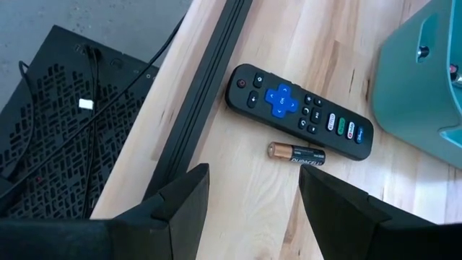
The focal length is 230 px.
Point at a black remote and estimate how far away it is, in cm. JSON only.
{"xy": [263, 97], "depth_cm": 18.1}
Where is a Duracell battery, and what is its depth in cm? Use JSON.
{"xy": [305, 155], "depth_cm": 19.2}
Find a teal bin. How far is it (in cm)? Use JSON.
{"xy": [416, 94], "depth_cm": 18.2}
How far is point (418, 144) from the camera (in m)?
0.226
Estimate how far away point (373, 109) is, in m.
0.230
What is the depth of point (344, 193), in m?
0.073
